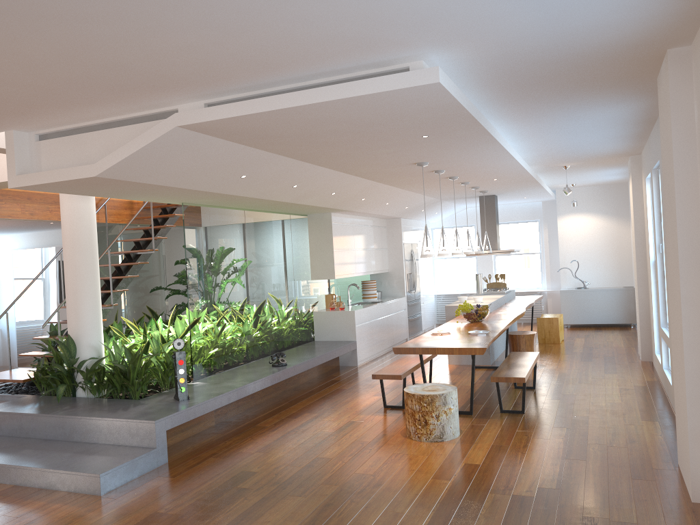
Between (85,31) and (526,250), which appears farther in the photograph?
(526,250)

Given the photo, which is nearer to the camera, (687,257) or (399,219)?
(687,257)

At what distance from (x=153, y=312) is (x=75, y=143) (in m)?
4.44

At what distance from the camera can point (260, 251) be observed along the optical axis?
7.78 m

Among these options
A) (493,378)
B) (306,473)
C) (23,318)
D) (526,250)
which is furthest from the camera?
(526,250)

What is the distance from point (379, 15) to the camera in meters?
2.85

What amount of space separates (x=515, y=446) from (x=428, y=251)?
2188 millimetres

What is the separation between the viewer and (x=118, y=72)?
11.3 ft

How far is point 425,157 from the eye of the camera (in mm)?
5979

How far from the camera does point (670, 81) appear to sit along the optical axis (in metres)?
3.60

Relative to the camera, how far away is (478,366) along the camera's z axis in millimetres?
8124

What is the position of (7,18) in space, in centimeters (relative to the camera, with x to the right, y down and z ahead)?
(-150, -106, 265)

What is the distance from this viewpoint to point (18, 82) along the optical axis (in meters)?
3.52

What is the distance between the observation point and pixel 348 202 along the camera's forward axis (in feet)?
26.9

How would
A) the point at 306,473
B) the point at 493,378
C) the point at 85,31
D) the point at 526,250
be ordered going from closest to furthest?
the point at 85,31, the point at 306,473, the point at 493,378, the point at 526,250

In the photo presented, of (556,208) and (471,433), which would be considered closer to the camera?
(471,433)

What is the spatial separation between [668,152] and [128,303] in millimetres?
7467

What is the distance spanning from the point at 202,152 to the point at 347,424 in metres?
2.85

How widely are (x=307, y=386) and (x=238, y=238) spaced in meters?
2.04

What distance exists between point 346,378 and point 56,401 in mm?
3528

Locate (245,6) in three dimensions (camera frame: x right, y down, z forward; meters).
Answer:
(-0.46, -1.13, 2.66)

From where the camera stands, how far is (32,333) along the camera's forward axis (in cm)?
1048

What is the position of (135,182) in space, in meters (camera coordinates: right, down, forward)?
(-1.67, -0.63, 4.74)
